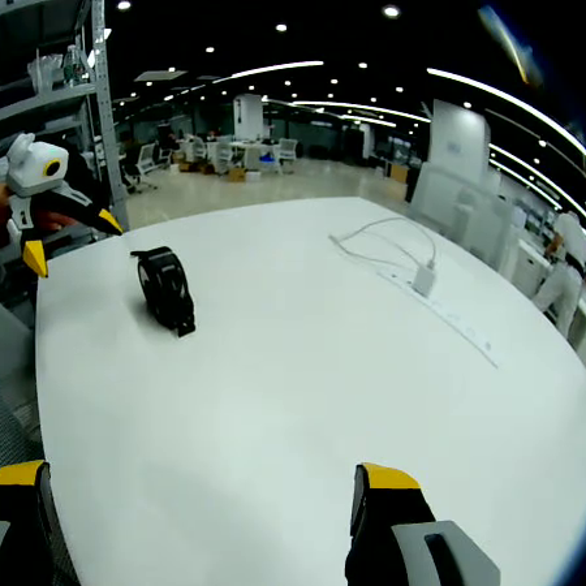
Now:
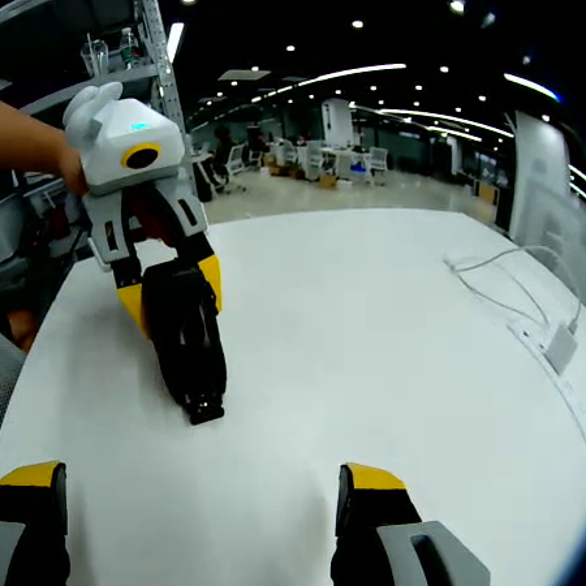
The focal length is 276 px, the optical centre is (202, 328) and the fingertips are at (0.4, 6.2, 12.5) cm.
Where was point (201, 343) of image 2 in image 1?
[181, 290]
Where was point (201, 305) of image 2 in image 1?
[178, 269]
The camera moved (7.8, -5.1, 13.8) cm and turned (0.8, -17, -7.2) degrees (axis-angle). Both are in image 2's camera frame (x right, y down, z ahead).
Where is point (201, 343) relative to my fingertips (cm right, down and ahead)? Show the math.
Match in image 1: (181, 290)
Lens distortion: small
Corrected for the turn = (181, 290) rotated by (-0.8, 17, 7.2) degrees = (269, 296)
Disparity in x = 269 - 201 = 68 px
Pixels from centre = 269 - 202 = 67 px
Depth = (focal length × move right - pixels from centre × move ahead) / disparity = (276 × 7.8 - 67 × 13.8) / 68 = (2152.8 - 924.6) / 68 = 1228.2 / 68 = 18.1 cm
Right of the camera = (x - centre x) × depth / focal length = (201 - 202) × 18.1 / 276 = -0.1 cm
Down from the camera = (y - centre y) × depth / focal length = (343 - 328) × 18.1 / 276 = 1.0 cm
Offset = (right, down, depth) - fingertips = (-0.1, 1.0, 18.1) - (0.4, 6.2, 12.5) = (-0.5, -5.2, 5.6) cm
Is that point where the fingertips would close? no
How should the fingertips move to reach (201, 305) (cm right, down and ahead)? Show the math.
Match in image 1: (178, 269)
Lens distortion: small
Corrected for the turn = (178, 269) rotated by (-0.8, 17, 7.2) degrees = (268, 274)
Disparity in x = 268 - 201 = 67 px
Pixels from centre = 268 - 202 = 66 px
Depth = (focal length × move right - pixels from centre × move ahead) / disparity = (276 × 7.8 - 66 × 13.8) / 67 = (2152.8 - 910.8) / 67 = 1242 / 67 = 18.5 cm
Right of the camera = (x - centre x) × depth / focal length = (201 - 202) × 18.5 / 276 = -0.1 cm
Down from the camera = (y - centre y) × depth / focal length = (305 - 328) × 18.5 / 276 = -1.5 cm
Offset = (right, down, depth) - fingertips = (-0.1, -1.5, 18.5) - (0.4, 6.2, 12.5) = (-0.5, -7.7, 6.0) cm
Is that point where the fingertips would close? no
